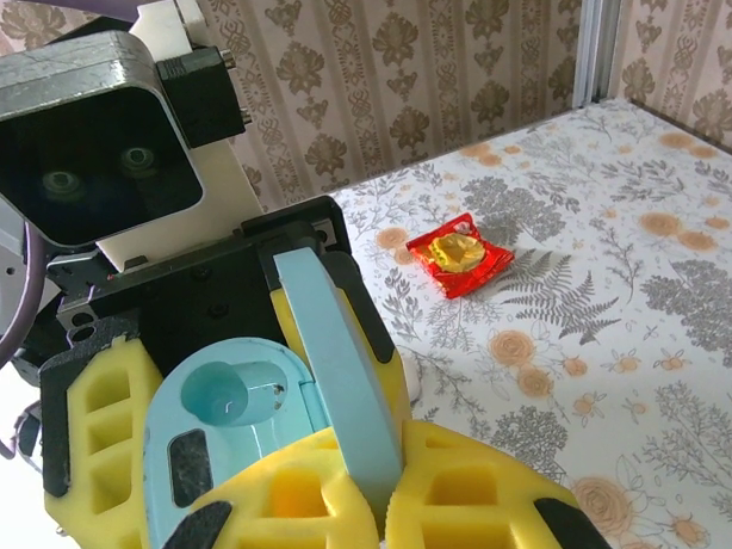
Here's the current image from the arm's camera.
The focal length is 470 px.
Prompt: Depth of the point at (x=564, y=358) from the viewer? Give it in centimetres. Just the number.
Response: 41.6

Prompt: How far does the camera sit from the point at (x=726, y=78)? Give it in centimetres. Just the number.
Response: 56.1

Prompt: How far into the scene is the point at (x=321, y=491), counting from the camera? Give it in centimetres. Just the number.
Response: 7.2

